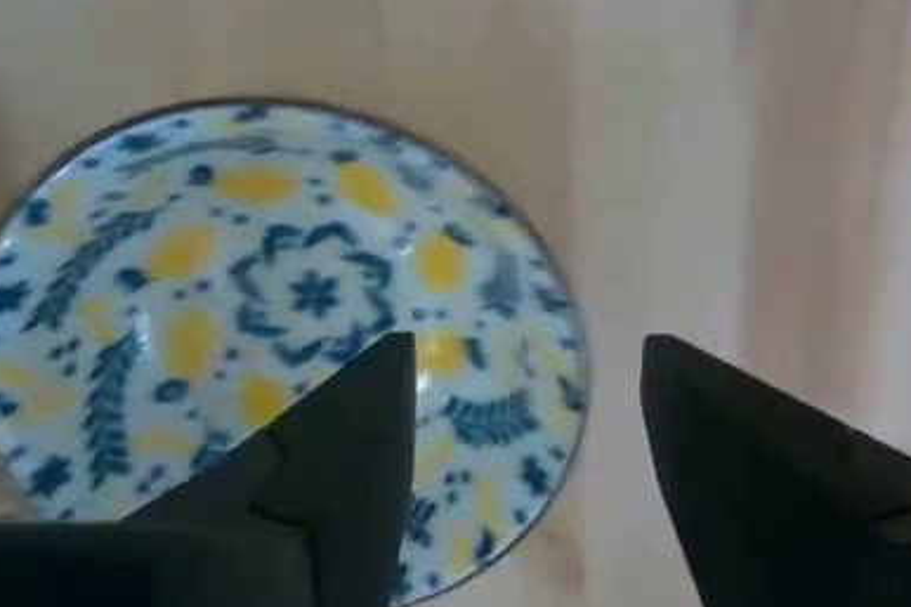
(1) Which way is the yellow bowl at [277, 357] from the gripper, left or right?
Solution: left
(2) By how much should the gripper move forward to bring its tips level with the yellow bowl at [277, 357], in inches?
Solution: 2.9 inches
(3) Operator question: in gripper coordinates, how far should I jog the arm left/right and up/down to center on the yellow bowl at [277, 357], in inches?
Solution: 2.2 inches left, 1.6 inches down
